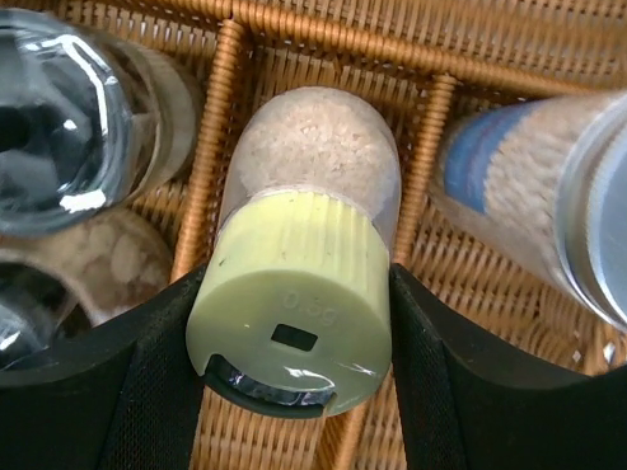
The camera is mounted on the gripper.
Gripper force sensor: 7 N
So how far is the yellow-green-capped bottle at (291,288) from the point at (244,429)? 8.0in
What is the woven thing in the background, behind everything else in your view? A brown wicker basket
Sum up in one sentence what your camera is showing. Several capped containers sit in a divided wicker basket, with two dark gripper fingers around the yellow-green cap of the middle one.
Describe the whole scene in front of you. You are looking down into a brown wicker basket split into compartments by woven dividers. In the middle is a container with a yellow-green cap, with your dark gripper fingers on either side of it. Clear containers with shiny tops are on the left, and a container with a blue band and a pale lid is on the right.
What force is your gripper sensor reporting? My gripper sensor is reporting 7 N.
